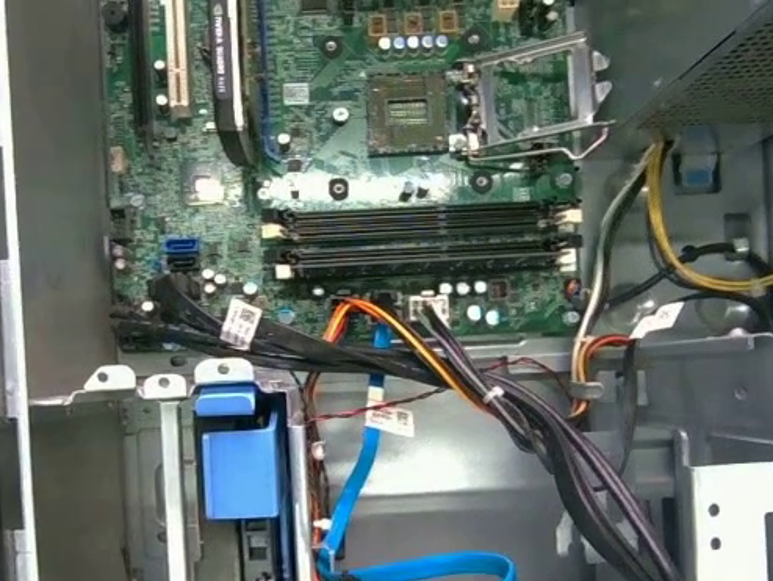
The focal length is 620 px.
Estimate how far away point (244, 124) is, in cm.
26.5
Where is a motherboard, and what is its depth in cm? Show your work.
Pixel: (315, 151)
Edges: (108, 167), (576, 167)
Size in pixels = 576 − 108 = 468 px
Real size ≈ 24.7 cm
Depth = focal length × real size / size in pixels = 620 × 24.7 / 468 = 32.7 cm
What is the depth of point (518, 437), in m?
0.271
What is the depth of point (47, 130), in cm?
24.2
